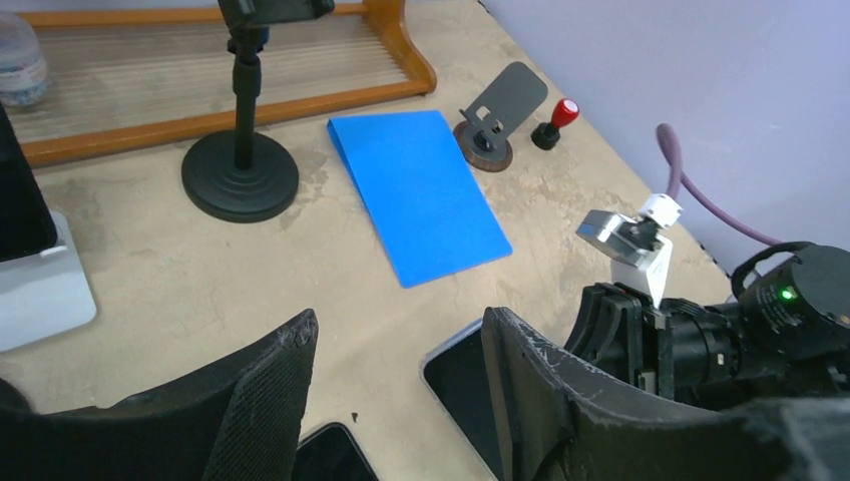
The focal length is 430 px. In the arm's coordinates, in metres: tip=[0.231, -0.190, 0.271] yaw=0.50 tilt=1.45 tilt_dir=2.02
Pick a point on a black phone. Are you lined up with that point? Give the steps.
Black phone: at (27, 227)
Spot straight below the gripper: (311, 448)
Error right in the picture: about -0.217 m
Error up in the picture: about 0.113 m
Picture right, in the arm's axes = (cos(yaw), sin(yaw)) = (cos(0.50), sin(0.50)) = (0.878, 0.479)
Picture up, in the arm's axes = (-sin(yaw), cos(yaw)) = (-0.479, 0.878)
Move = error right * picture right + error up * picture up = -0.217 * (0.878, 0.479) + 0.113 * (-0.479, 0.878) = (-0.245, -0.005) m
Goal = tip + move = (0.231, -0.190) + (-0.245, -0.005) = (-0.014, -0.195) m
Length of the move = sqrt((-0.245)^2 + (-0.005)^2) = 0.245 m
Lined up (within 0.02 m)? 0.245 >= 0.02, so no
